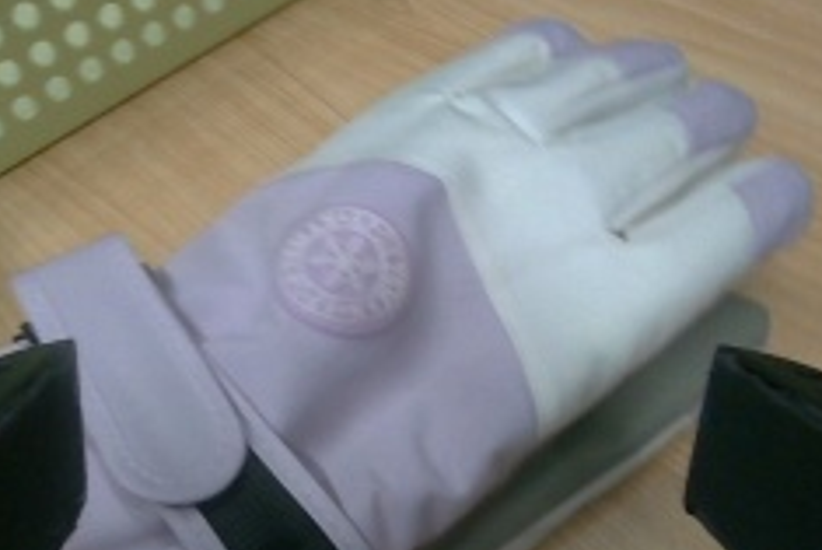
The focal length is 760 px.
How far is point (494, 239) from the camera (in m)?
0.16
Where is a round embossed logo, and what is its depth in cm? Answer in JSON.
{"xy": [344, 253], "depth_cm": 15.7}
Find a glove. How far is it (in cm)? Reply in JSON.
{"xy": [431, 289], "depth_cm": 15.8}
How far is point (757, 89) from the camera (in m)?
0.28
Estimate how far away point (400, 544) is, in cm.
14.4
